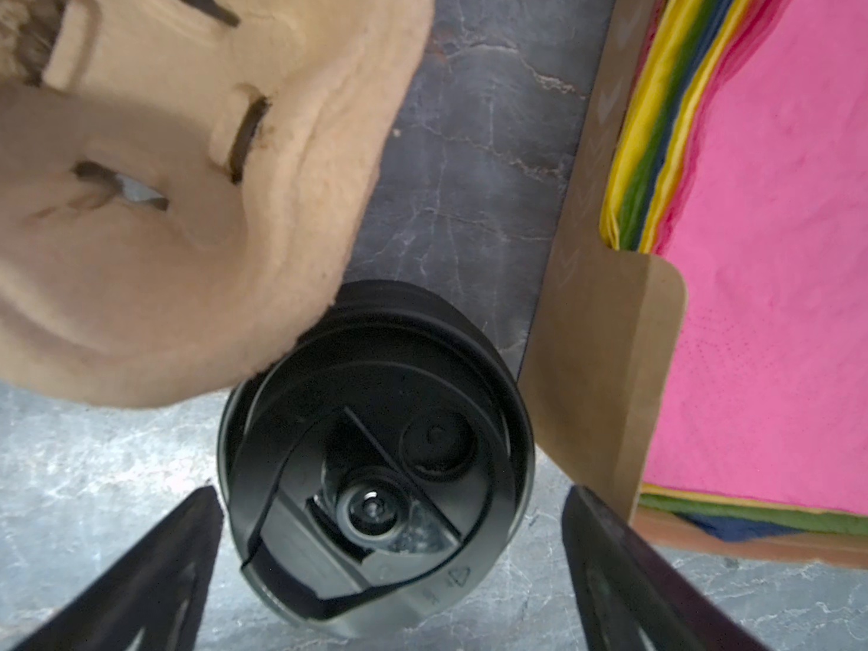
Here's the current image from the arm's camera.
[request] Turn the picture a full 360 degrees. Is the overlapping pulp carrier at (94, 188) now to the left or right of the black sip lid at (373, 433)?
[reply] left
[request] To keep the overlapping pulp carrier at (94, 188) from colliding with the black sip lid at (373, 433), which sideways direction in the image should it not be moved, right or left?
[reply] right
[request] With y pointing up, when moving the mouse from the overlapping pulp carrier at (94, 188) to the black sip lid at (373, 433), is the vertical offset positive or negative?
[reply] negative
